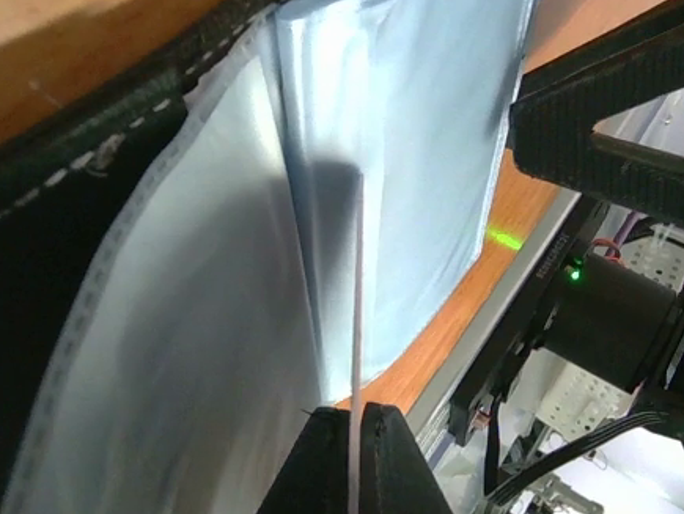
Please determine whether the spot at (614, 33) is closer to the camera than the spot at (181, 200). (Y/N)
N.
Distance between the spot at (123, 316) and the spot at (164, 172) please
1.7 centimetres.
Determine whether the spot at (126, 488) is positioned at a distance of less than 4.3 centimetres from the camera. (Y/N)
N.
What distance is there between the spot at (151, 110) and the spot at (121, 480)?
4.7 centimetres.
